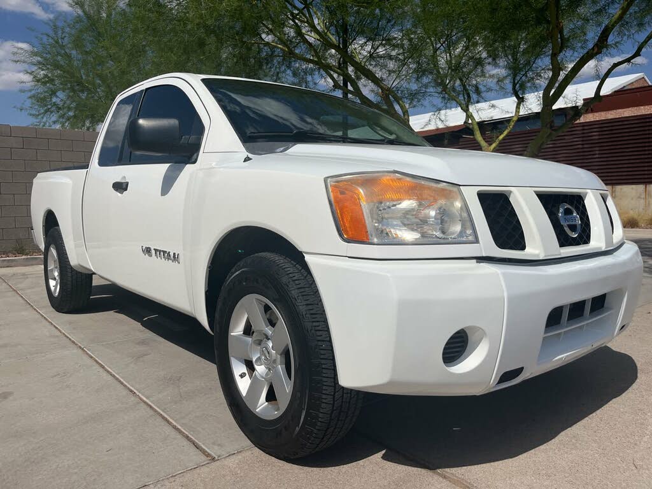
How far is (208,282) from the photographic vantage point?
285 centimetres

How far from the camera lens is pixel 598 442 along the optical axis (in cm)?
250

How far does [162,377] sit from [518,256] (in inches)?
84.8

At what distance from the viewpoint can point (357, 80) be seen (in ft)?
36.0

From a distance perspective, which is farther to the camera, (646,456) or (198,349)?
(198,349)

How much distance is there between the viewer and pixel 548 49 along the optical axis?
9.87 metres

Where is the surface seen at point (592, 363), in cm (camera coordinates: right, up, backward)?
(160, -72, -354)

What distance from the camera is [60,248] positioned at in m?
4.80

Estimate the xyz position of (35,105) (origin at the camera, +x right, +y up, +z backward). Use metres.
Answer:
(-9.57, 4.58, -19.41)

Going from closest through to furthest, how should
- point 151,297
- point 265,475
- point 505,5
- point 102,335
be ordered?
1. point 265,475
2. point 151,297
3. point 102,335
4. point 505,5

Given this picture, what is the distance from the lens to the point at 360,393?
2195 millimetres

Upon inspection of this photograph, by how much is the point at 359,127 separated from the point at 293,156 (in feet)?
3.68

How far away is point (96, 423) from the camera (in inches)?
108

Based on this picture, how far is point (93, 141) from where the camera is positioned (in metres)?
10.0

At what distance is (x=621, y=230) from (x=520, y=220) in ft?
3.25

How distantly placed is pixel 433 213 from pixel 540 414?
1.33 metres

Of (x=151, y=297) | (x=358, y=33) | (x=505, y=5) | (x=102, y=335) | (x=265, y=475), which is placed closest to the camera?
(x=265, y=475)

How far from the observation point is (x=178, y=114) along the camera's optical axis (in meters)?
3.47

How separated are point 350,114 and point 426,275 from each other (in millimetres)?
1951

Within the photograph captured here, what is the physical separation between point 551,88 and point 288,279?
781cm

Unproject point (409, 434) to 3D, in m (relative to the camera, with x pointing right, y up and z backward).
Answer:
(0.37, -0.84, -2.62)

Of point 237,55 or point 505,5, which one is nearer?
point 505,5

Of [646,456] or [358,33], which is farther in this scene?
[358,33]
